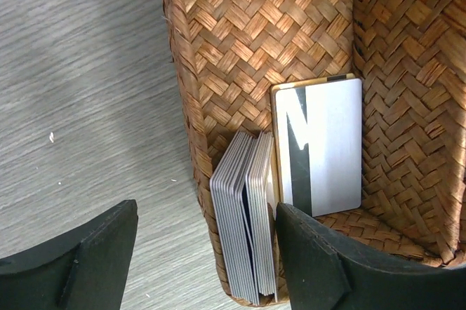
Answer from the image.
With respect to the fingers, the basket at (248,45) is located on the right.
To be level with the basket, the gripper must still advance 3.3 in.
